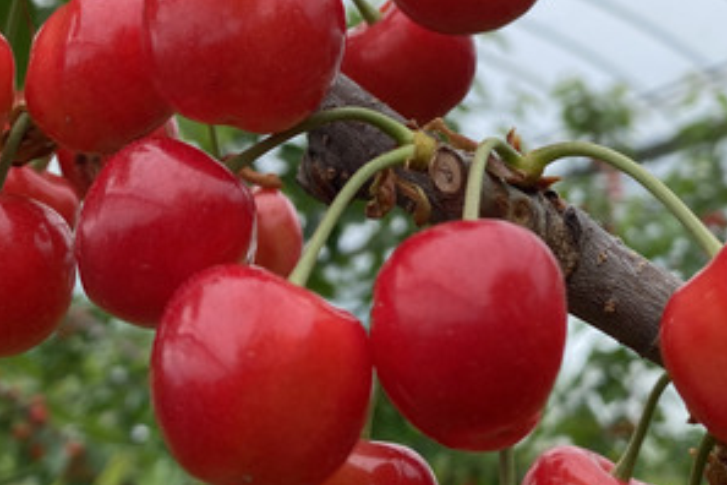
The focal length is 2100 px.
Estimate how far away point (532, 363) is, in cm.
19.9
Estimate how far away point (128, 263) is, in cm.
21.9
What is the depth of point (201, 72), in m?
0.219
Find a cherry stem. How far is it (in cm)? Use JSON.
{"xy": [635, 175], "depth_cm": 21.9}
